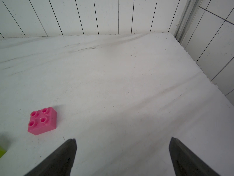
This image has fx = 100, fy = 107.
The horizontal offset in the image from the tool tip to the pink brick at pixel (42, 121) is 0.130 metres to the left.
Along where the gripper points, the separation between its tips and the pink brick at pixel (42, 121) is 0.056 metres.
